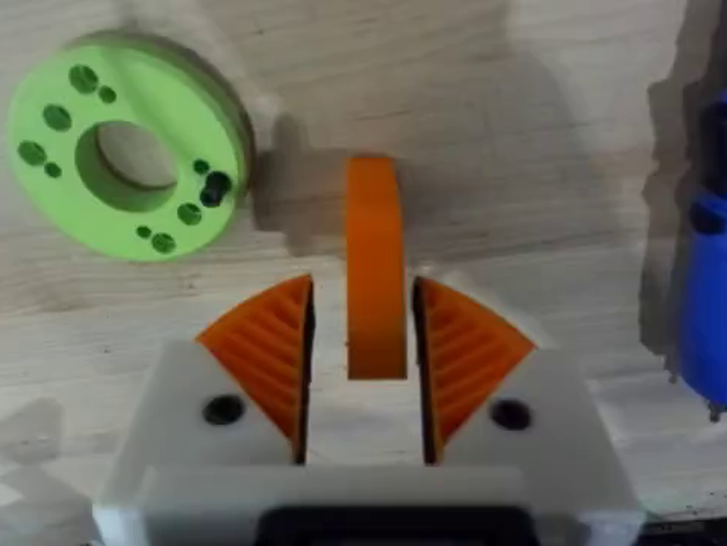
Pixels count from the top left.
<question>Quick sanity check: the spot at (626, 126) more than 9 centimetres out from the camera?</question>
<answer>Yes.</answer>
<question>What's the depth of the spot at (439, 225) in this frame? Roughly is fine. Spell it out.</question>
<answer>Twenty-five centimetres.</answer>
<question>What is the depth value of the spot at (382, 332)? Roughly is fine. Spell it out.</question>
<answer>Twenty centimetres.</answer>
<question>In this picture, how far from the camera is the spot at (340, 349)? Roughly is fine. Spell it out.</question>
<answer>Twenty-nine centimetres.</answer>
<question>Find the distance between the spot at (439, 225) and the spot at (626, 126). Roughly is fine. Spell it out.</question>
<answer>Eight centimetres.</answer>
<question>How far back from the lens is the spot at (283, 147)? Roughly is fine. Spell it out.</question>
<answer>Twenty-three centimetres.</answer>
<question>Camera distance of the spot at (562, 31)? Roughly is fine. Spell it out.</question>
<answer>Twenty centimetres.</answer>
